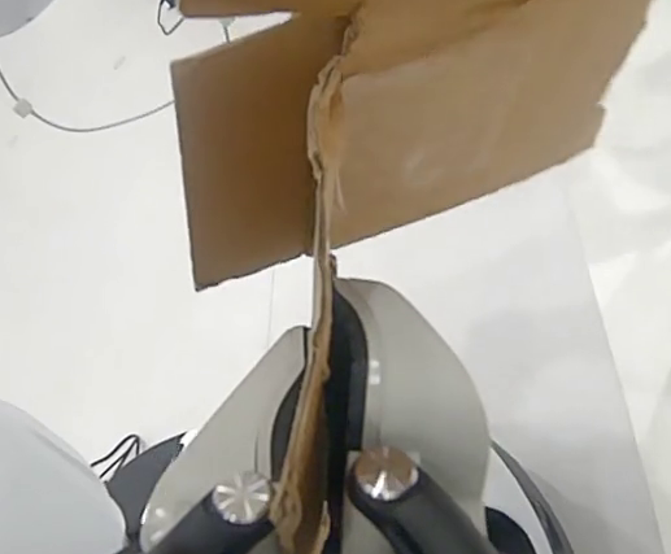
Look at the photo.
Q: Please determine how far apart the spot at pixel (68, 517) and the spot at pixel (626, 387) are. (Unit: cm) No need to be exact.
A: about 30 cm
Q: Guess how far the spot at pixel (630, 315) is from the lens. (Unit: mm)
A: about 322 mm
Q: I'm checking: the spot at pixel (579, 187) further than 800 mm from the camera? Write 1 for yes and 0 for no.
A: 0
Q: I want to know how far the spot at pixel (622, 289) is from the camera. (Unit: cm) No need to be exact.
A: about 33 cm
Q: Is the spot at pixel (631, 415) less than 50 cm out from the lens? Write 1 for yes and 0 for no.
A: 1
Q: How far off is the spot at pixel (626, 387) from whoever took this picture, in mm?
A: about 305 mm
